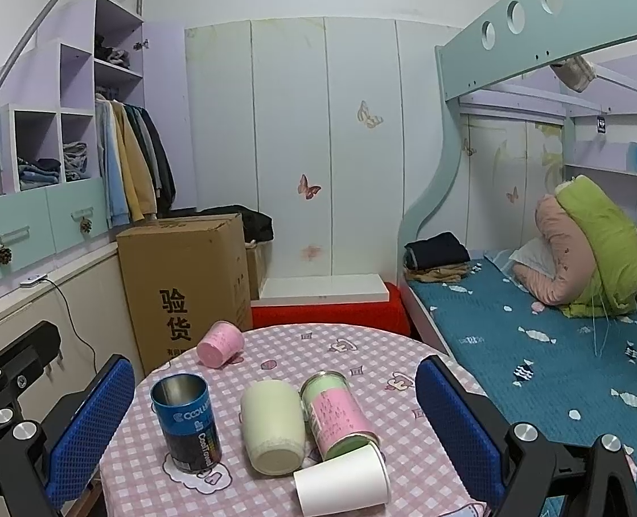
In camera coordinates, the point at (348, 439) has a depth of 338 mm.
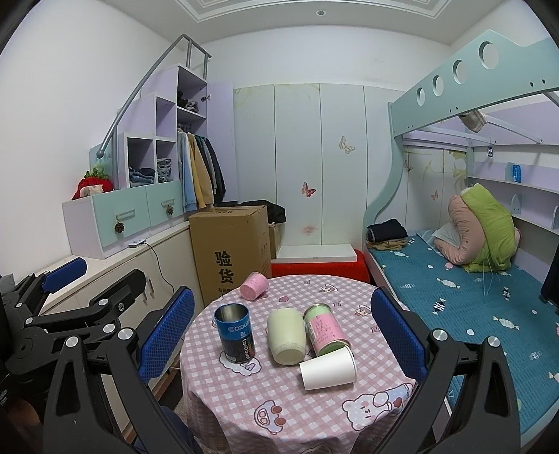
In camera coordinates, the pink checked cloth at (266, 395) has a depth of 299 mm.
